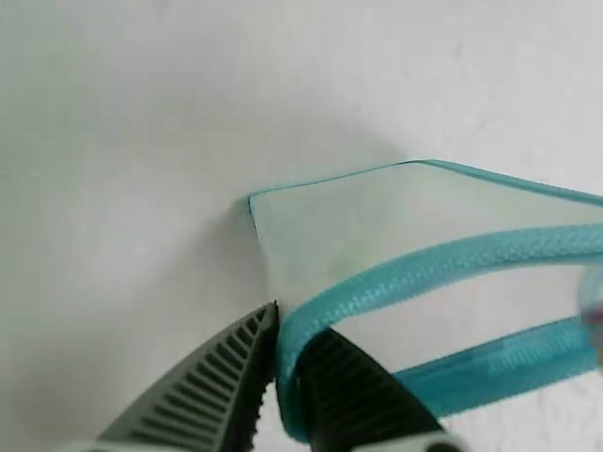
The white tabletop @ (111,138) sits 292 millimeters from the camera.
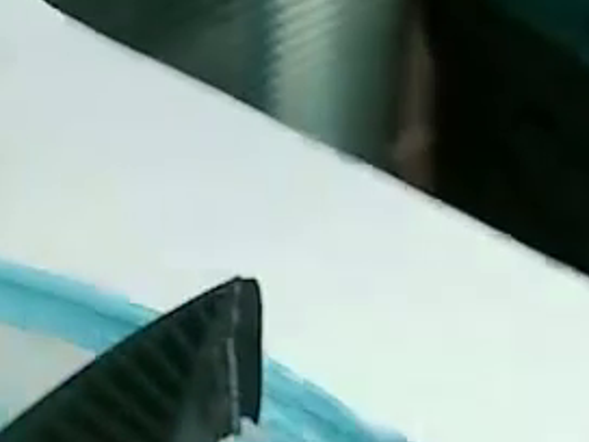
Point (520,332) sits 457 millimeters from the camera.
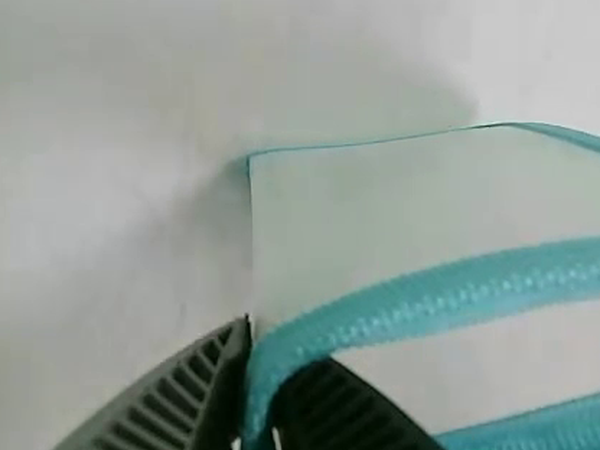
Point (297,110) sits 293 millimeters from the camera.
